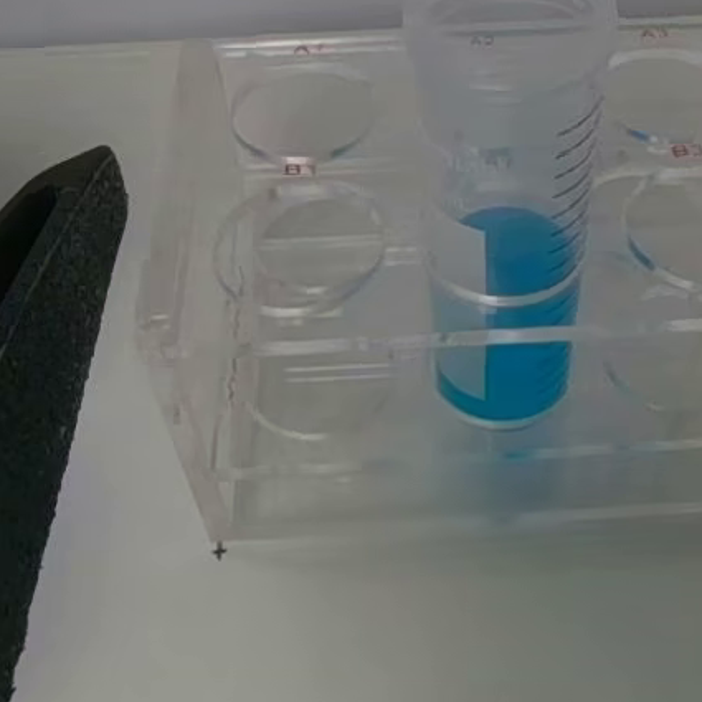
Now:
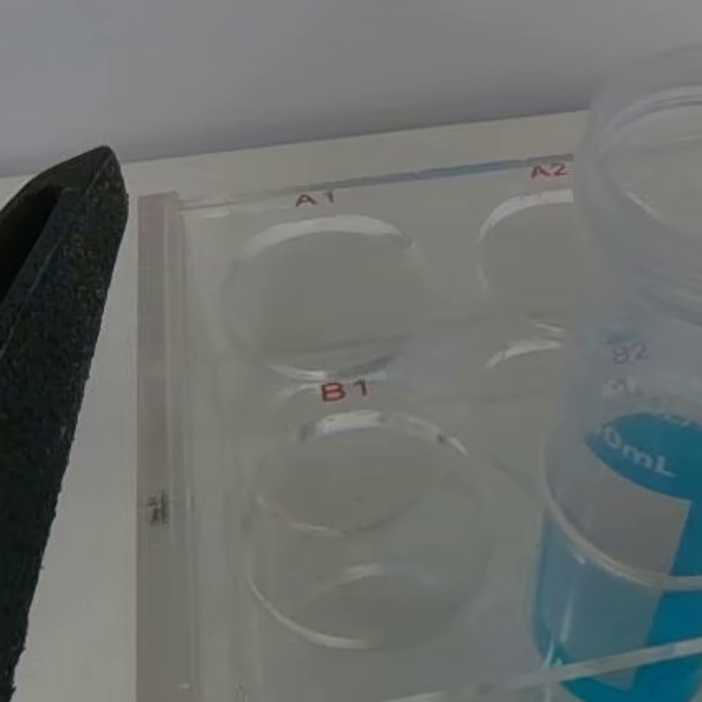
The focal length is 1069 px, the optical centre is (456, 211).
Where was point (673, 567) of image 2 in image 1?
[487, 289]
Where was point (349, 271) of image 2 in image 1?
[329, 101]
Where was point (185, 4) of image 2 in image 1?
out of view
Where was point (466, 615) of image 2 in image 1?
[399, 358]
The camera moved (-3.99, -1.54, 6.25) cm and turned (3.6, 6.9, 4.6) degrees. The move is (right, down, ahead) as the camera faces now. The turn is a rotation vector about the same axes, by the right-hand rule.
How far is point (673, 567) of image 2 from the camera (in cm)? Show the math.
In image 1: (487, 289)
Lens distortion: small
Corrected for the turn = (487, 289) rotated by (-3.6, -6.9, -4.6) degrees = (367, 360)
Parallax in x = 367 - 673 = -306 px
Pixels from centre = 367 - 456 = -89 px
Depth = (focal length × move right - pixels from centre × move ahead) / parallax = (1069 × (-3.99) - (-89) × 6.25) / (-306) = (-4265.31 - (-556.25)) / (-306) = -3709.06 / (-306) = 12.1 cm
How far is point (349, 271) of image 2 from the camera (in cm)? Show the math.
In image 1: (329, 101)
Lens distortion: small
Corrected for the turn = (329, 101) rotated by (-3.6, -6.9, -4.6) degrees = (191, 183)
Parallax in x = 191 - 349 = -158 px
Pixels from centre = 191 - 456 = -265 px
Depth = (focal length × move right - pixels from centre × move ahead) / parallax = (1069 × (-3.99) - (-265) × 6.25) / (-158) = (-4265.31 - (-1656.25)) / (-158) = -2609.06 / (-158) = 16.5 cm
